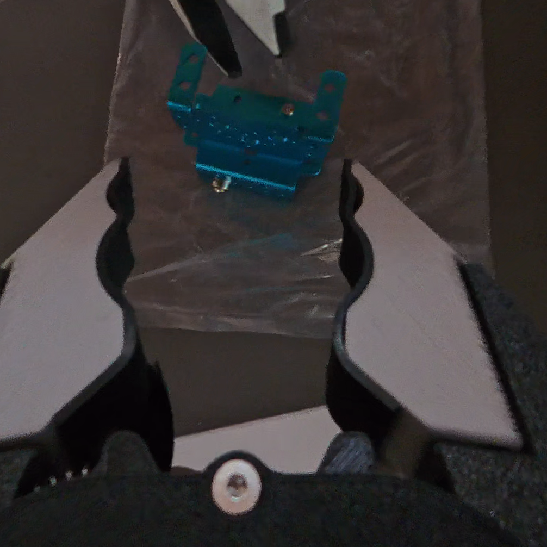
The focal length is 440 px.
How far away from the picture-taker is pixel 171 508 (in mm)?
54

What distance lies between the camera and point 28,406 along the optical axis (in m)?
0.066

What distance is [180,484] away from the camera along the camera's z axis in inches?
2.22

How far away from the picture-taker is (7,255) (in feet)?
0.647

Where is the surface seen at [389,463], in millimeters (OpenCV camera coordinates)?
(18, 28, 76)

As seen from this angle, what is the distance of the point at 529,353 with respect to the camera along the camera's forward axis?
79 millimetres

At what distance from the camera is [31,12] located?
7.78 inches

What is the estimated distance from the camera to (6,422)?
0.064 meters

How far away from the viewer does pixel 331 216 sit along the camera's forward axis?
198 mm

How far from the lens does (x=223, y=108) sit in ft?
0.466
